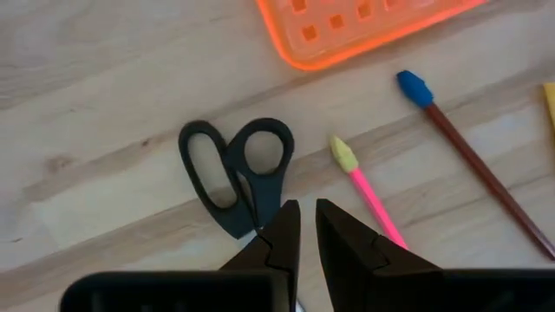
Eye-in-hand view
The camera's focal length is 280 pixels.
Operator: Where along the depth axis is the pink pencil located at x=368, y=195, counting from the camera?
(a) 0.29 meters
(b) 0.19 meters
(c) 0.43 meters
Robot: (b) 0.19 meters
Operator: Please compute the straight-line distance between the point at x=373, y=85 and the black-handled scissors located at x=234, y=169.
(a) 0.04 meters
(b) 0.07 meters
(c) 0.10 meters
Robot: (c) 0.10 meters
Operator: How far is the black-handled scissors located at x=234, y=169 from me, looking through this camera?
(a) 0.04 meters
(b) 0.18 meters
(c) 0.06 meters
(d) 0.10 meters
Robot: (b) 0.18 meters
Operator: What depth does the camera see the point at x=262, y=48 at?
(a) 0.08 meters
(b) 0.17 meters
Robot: (b) 0.17 meters
